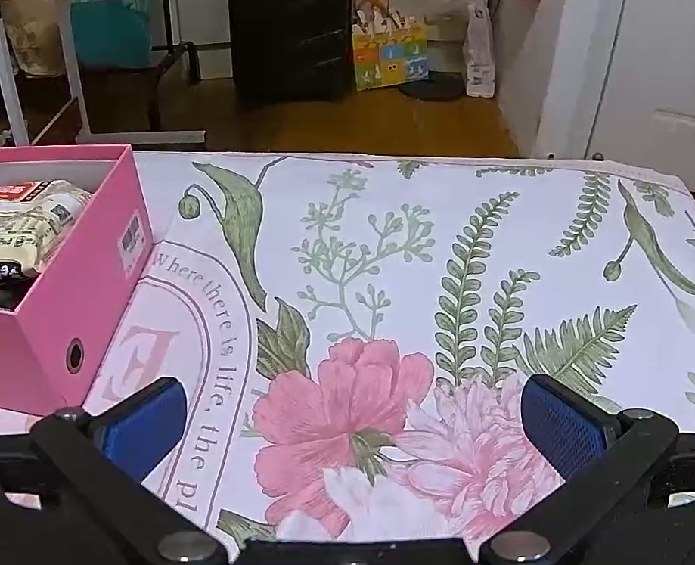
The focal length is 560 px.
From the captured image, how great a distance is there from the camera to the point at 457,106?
175.9 centimetres

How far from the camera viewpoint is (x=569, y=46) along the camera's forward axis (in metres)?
1.214

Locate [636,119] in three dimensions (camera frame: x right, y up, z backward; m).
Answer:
(0.767, 0.423, -1.312)

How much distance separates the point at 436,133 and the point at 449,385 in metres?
1.327

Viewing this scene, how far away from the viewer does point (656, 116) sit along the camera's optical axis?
129.8 cm

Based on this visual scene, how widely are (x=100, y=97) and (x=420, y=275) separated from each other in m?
1.428

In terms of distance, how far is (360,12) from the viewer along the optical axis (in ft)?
5.620

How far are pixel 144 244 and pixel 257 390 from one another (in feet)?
0.613

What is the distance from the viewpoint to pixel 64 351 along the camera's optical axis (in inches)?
13.90

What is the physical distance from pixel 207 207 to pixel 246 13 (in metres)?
1.199

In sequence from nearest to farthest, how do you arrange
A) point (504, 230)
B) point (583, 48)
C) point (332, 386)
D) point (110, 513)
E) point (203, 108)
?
point (110, 513) < point (332, 386) < point (504, 230) < point (583, 48) < point (203, 108)

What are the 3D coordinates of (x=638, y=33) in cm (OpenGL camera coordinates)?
(71.7, 60.3, -115.5)

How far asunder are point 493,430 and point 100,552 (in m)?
0.351

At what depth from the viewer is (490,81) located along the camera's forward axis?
5.815 feet

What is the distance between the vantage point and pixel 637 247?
0.511 meters

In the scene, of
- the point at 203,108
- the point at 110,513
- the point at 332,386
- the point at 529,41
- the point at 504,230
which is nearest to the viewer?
the point at 110,513

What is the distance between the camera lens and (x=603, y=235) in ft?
1.724

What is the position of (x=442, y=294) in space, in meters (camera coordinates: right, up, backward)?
(0.080, -0.010, -0.472)

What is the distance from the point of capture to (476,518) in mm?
326

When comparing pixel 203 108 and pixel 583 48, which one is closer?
pixel 583 48

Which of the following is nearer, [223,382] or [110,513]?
[110,513]

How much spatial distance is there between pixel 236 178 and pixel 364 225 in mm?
165
